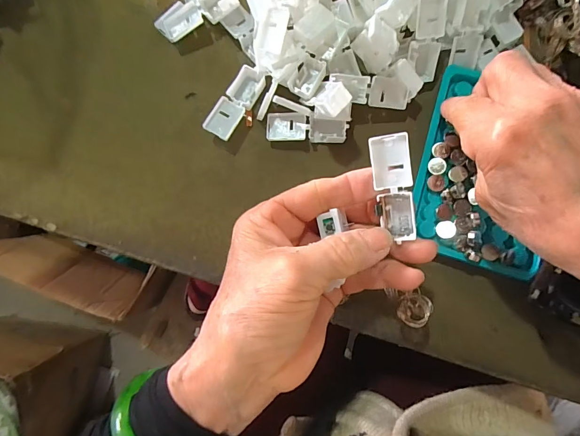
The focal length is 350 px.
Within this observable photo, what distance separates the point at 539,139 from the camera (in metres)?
0.159

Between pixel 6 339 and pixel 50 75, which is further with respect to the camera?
pixel 6 339

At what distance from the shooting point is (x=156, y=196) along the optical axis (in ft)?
0.827

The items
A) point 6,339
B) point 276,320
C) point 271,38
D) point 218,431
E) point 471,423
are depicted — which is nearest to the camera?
point 276,320

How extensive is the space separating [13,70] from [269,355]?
278 mm

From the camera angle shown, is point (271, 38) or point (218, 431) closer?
point (218, 431)

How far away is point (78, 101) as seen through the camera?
0.858 feet

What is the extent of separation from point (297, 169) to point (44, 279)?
0.638 meters

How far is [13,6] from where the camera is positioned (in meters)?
0.268

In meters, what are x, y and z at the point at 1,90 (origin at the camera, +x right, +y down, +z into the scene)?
(-0.213, -0.094, 0.261)

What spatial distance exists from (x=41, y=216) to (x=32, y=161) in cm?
4.1

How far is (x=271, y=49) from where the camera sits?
230 millimetres

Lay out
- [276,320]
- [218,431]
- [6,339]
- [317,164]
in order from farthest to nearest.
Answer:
[6,339]
[317,164]
[218,431]
[276,320]

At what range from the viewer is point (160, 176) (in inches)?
9.97

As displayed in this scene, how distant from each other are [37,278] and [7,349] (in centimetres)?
30.6

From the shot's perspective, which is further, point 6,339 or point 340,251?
point 6,339

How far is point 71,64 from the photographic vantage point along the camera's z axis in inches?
10.40

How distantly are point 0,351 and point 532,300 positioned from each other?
1.031 metres

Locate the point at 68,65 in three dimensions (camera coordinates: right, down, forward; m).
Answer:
(-0.166, -0.114, 0.264)

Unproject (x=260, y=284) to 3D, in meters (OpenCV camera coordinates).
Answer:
(-0.014, 0.030, 0.162)

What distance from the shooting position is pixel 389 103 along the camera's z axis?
0.812 feet

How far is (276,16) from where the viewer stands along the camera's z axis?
0.226 meters

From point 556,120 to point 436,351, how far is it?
0.158 meters
